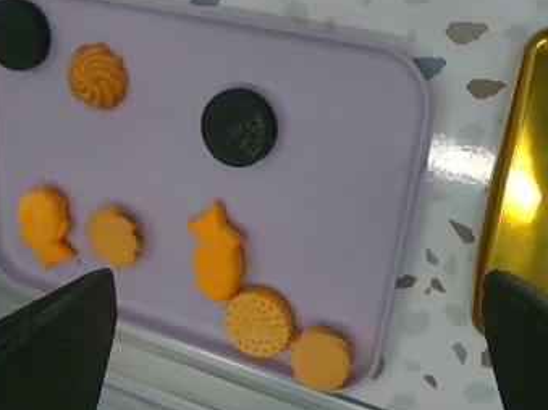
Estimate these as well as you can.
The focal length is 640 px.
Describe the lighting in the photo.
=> Light from above leaves bright glare on the gold surface and on the speckled surface beside it.
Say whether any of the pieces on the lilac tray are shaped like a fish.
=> Yes, there are orange fish-shaped pieces on the tray.
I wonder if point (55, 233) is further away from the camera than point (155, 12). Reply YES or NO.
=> YES
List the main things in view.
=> Orange and dark molded pieces, lilac tray, gold tray, speckled surface, metallic strip, dark gripper fingers
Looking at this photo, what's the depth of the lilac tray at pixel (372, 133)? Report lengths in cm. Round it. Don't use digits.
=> Thirty-six centimetres
